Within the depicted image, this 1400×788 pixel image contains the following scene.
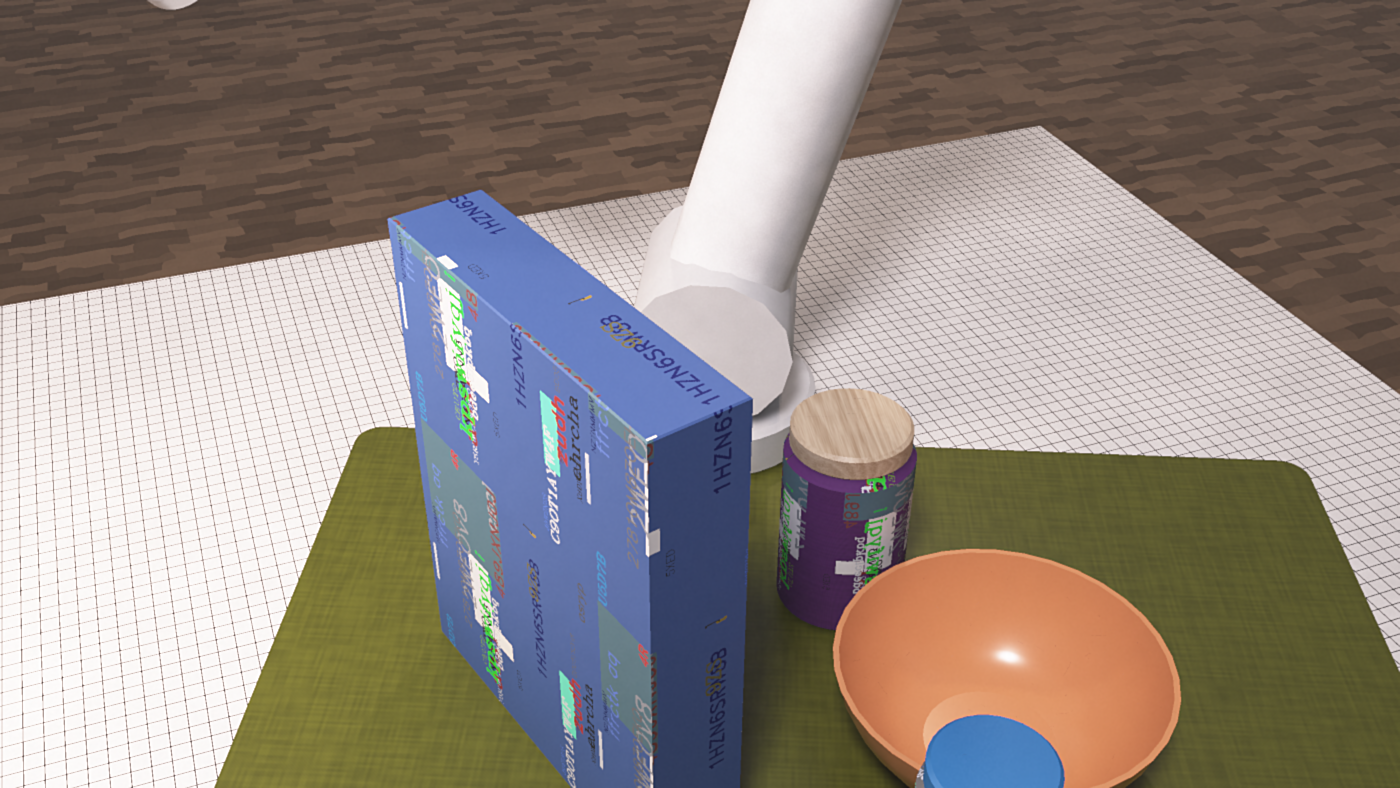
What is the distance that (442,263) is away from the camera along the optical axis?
65.2 centimetres

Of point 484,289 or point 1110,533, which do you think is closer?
point 484,289

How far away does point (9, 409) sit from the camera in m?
1.017

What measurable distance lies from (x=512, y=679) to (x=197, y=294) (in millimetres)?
528

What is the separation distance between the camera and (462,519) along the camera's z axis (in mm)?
747

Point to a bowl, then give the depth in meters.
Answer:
[1006,662], 0.811 meters

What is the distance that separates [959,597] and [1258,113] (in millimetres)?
3031

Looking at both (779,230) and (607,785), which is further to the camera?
(779,230)

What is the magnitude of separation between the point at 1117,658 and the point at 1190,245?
545mm

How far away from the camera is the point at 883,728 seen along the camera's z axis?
30.16 inches

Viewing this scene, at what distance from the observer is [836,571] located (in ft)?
2.665

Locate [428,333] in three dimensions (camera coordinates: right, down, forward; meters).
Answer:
(-0.129, -0.029, 0.695)

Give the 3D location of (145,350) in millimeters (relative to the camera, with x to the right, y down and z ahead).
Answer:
(-409, -32, 1079)

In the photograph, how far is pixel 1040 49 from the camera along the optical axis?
380.4 cm

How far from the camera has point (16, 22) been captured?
3.907 m

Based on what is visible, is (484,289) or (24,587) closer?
(484,289)

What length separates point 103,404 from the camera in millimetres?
1023

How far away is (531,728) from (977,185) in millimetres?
726
